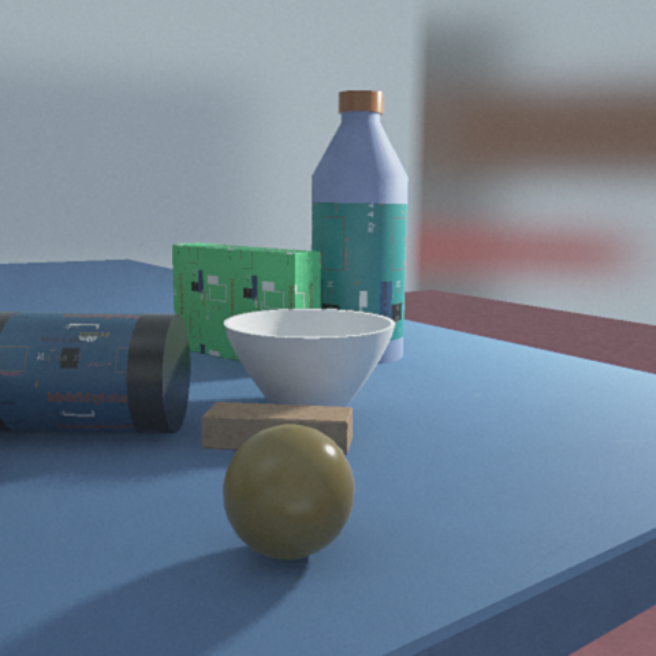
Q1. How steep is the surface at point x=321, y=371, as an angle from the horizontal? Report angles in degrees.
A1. approximately 62 degrees

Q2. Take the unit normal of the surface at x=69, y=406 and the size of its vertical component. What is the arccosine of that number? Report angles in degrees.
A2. approximately 71 degrees

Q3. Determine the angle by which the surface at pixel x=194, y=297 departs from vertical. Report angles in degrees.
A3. approximately 0 degrees

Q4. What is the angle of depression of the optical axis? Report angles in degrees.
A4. approximately 10 degrees

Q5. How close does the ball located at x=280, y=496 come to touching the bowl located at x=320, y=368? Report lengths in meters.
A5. approximately 0.10 m

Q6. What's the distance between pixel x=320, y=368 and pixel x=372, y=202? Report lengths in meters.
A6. approximately 0.16 m

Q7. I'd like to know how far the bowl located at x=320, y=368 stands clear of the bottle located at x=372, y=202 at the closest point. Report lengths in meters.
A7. approximately 0.05 m

